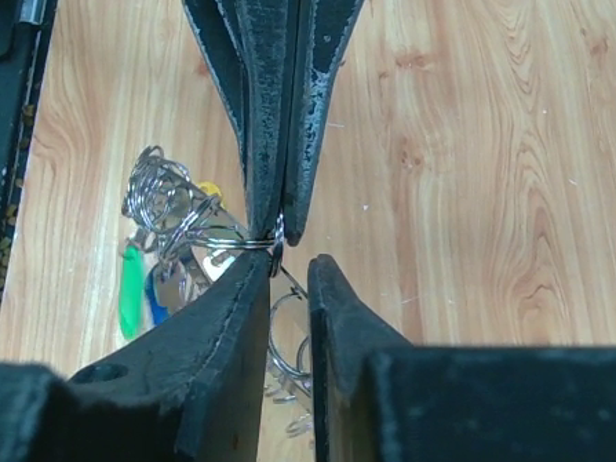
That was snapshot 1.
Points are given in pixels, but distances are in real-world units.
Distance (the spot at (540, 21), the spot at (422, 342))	31.3 centimeters
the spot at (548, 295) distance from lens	43.4 centimeters
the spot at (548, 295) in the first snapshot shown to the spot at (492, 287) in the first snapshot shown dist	4.4 centimeters
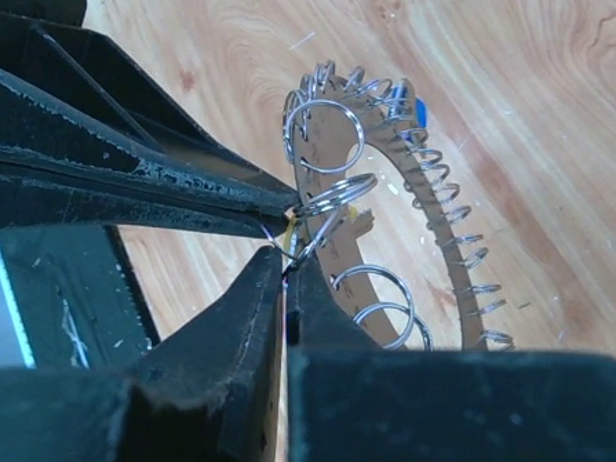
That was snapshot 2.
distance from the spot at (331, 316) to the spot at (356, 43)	33.4 centimeters
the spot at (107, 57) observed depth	16.3 centimeters
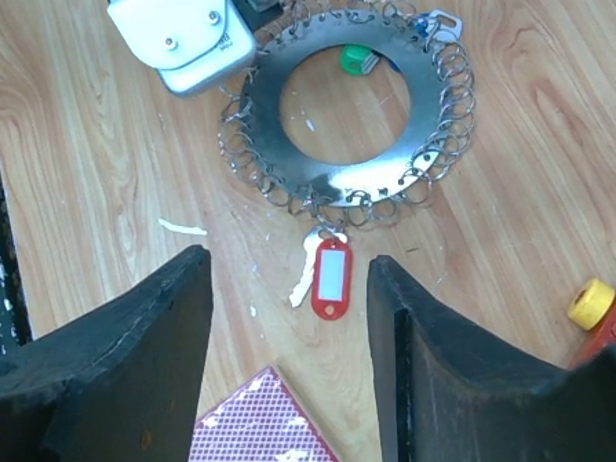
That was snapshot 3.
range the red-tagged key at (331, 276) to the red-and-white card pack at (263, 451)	10.5 centimeters
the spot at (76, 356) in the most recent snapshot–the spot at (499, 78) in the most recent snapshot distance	35.7 centimeters
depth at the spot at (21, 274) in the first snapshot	37.7 centimeters
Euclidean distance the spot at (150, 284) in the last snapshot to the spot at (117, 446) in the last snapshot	4.9 centimeters
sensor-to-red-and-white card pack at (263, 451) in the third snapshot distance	32.3 centimeters
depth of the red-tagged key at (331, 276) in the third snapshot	36.1 centimeters
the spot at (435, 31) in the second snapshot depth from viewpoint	37.5 centimeters
